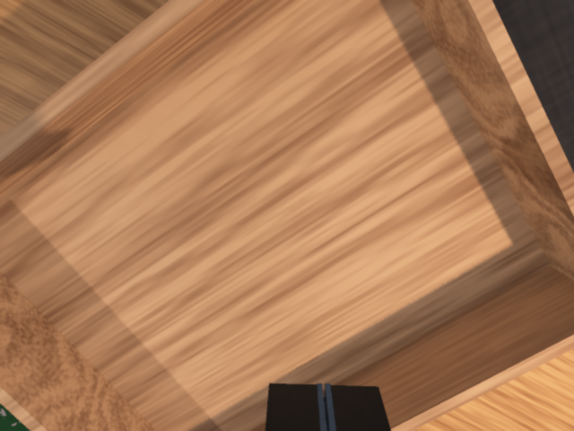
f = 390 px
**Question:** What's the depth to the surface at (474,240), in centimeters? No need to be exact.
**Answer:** Around 25 cm.

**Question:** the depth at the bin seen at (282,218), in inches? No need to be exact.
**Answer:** Around 10 in.

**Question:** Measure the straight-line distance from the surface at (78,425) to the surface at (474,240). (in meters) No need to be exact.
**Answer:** Around 0.27 m.

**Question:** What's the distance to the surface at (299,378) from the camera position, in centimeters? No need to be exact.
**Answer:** Around 28 cm.

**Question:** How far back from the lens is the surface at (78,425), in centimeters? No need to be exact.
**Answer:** Around 24 cm.

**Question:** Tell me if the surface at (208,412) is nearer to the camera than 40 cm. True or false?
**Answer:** True.

